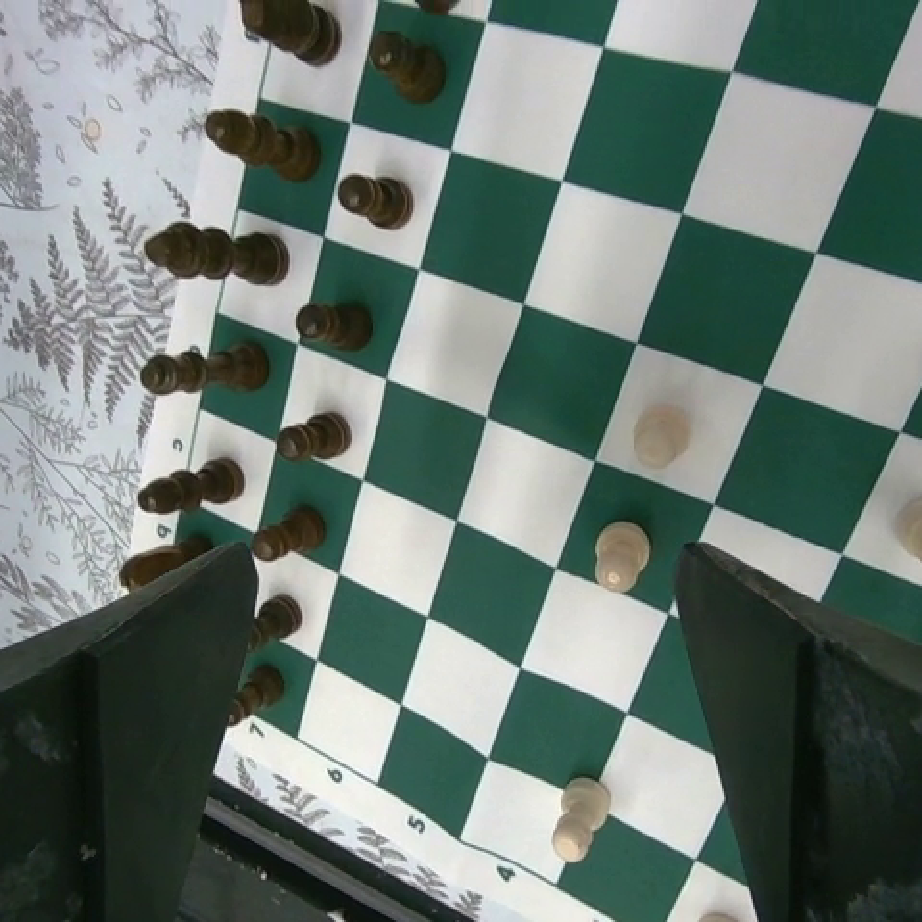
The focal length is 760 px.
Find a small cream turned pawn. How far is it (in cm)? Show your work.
Position in the image: (586, 801)
Edges: (573, 861), (590, 780)
Span in pixels = √((590 - 573)² + (861 - 780)²) = 83 px
Real span ≈ 2.7 cm
Distance from the camera = focal length · real span / span in pixels = 760 · 2.7 / 83 = 24.7 cm
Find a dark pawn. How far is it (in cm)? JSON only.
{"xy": [412, 66], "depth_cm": 21.3}
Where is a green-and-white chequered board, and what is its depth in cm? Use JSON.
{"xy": [744, 212], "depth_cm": 20.3}
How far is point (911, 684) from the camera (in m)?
0.078
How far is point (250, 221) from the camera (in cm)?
26.2
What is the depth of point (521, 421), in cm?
23.7
